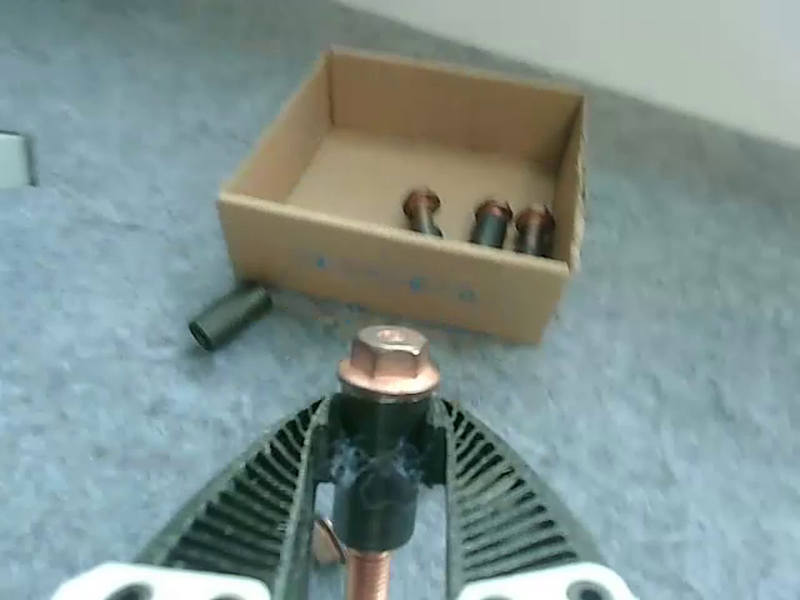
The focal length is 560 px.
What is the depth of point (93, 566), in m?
0.193
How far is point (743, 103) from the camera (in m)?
0.376
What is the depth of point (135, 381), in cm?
24.1
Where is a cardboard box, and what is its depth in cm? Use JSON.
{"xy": [375, 276], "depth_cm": 25.2}
